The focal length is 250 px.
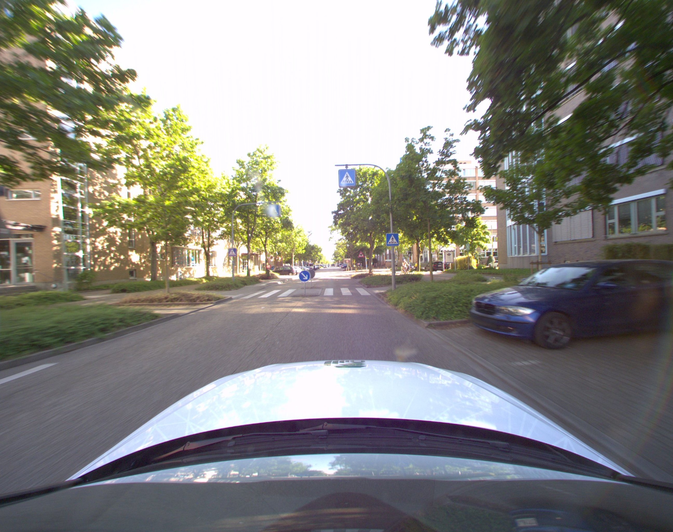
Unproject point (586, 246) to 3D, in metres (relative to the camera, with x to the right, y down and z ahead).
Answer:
(17.66, -1.30, 18.13)

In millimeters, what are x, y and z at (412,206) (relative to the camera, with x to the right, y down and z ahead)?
(3833, -3095, 13621)

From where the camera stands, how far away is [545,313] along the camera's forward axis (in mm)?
4262

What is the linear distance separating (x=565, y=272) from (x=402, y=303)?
4153mm

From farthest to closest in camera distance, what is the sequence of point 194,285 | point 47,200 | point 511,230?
point 511,230, point 194,285, point 47,200

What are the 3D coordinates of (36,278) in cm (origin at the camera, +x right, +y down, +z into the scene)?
(-1869, 86, 1543)

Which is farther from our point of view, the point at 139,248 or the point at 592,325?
the point at 139,248

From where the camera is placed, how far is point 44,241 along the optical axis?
51.1 ft

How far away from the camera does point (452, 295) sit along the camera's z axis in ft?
22.1

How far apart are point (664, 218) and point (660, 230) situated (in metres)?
0.69

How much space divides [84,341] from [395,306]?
851 centimetres

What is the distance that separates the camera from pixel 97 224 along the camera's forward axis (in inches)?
729

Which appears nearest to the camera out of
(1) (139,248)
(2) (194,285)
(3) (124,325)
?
(3) (124,325)

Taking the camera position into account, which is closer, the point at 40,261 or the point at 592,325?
the point at 592,325

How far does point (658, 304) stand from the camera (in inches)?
173

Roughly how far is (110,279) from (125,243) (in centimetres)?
327

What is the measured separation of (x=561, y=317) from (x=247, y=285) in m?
19.5

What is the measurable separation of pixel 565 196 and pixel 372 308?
9586mm

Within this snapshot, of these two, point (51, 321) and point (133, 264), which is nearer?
point (51, 321)

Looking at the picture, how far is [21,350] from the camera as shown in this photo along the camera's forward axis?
4.86 metres

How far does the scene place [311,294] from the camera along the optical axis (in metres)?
13.1

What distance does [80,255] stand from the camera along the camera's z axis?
1741 centimetres

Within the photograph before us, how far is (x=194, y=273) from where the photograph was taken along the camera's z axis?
32.2m
